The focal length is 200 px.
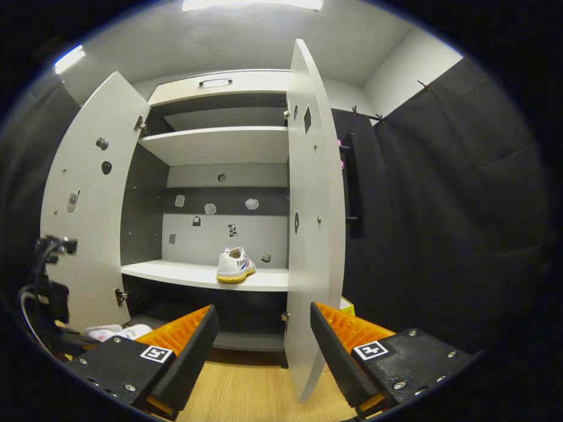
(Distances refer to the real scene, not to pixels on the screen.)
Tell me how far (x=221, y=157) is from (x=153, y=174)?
0.905ft

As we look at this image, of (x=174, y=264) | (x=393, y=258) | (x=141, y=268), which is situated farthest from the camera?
(x=393, y=258)

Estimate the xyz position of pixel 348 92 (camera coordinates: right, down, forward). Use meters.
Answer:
(0.743, -1.403, 1.547)

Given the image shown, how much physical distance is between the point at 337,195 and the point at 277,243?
551mm

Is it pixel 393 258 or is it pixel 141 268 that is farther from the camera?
pixel 393 258

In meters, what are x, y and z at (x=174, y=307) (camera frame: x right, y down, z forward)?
(-0.367, 0.385, 0.510)

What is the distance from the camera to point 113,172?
13.96 inches

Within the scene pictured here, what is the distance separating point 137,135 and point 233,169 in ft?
1.359

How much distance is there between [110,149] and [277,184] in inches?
24.01

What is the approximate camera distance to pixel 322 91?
0.727 feet

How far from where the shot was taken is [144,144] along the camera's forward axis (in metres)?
0.485

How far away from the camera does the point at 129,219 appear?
17.57 inches

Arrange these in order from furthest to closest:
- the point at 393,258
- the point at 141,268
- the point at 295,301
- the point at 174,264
the point at 393,258, the point at 174,264, the point at 141,268, the point at 295,301

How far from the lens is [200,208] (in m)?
0.706

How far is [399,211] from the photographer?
83.1 cm

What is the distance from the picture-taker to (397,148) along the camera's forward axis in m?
0.852

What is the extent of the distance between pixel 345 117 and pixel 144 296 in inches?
56.38

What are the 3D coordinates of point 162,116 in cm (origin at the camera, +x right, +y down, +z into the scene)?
(-46.0, -43.6, 55.8)

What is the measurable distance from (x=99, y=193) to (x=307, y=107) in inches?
20.05

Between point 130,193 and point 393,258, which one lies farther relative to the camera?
point 393,258

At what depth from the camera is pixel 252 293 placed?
0.613 m

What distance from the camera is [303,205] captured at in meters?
0.293
